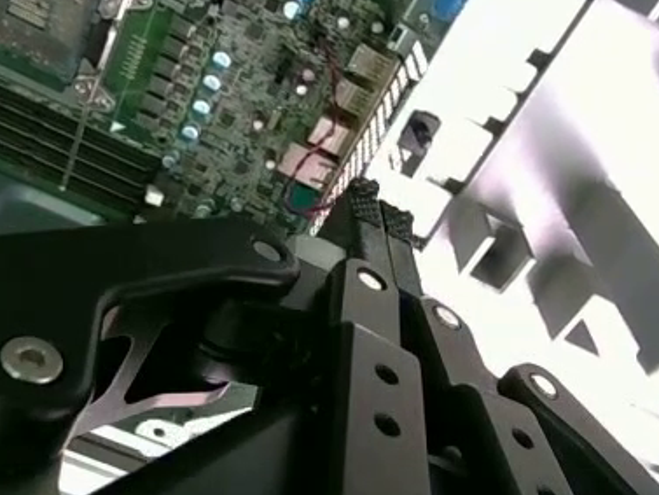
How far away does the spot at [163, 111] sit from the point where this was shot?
Roughly 35.1 cm
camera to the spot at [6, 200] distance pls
Roughly 35.8 cm
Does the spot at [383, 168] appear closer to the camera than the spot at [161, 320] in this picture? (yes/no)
No
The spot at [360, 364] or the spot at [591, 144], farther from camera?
The spot at [591, 144]
